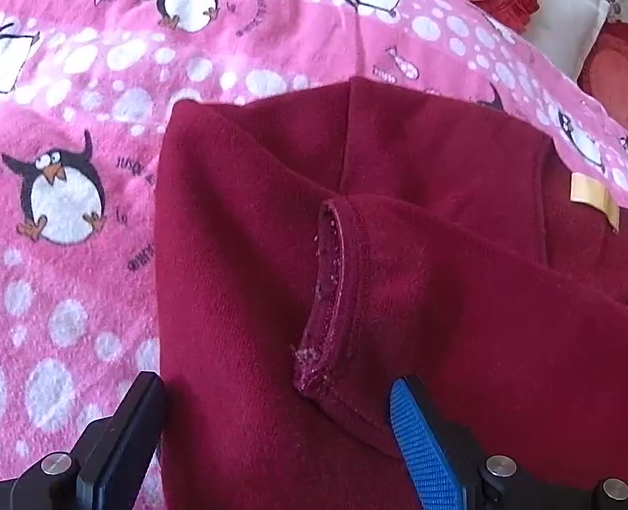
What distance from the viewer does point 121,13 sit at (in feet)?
0.614

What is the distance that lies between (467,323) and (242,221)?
0.083 metres

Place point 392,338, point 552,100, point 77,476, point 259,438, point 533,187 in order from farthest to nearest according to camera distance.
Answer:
point 552,100 → point 533,187 → point 392,338 → point 259,438 → point 77,476

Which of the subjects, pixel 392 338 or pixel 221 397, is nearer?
pixel 221 397

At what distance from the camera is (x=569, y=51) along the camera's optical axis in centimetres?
59.5

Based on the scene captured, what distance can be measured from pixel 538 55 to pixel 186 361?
1.227 ft

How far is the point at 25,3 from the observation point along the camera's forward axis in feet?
0.580

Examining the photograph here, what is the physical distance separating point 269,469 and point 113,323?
7.1 centimetres

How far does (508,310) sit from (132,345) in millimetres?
132

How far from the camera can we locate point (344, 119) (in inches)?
6.81

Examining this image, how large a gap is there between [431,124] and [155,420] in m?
0.165

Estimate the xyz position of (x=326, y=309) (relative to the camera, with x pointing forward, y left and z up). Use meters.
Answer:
(0.119, -0.003, -0.015)

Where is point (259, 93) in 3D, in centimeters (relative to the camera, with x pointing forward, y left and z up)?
(18.7, 2.4, 7.5)

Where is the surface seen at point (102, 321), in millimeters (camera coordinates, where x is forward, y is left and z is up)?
(125, 69, -21)

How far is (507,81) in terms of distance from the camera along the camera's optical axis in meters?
0.242

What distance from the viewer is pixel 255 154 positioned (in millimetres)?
141

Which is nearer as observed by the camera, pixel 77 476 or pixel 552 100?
pixel 77 476

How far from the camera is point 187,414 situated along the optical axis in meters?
0.101

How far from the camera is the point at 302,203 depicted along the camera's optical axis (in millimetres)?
142

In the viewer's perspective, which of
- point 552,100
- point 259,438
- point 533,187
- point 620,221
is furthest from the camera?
point 552,100

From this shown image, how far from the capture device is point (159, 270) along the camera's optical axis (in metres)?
0.122
